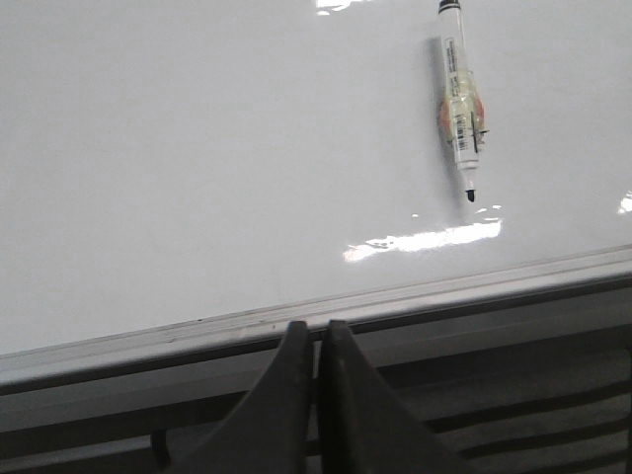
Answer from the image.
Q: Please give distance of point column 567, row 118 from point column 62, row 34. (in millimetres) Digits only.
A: 364
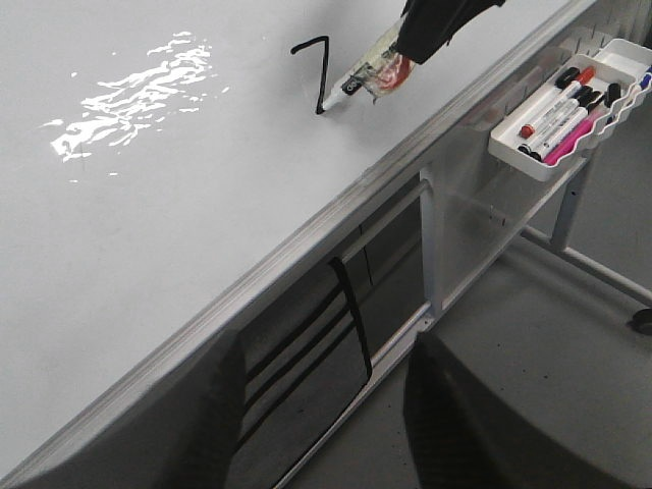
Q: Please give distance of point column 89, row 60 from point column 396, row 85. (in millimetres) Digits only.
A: 190
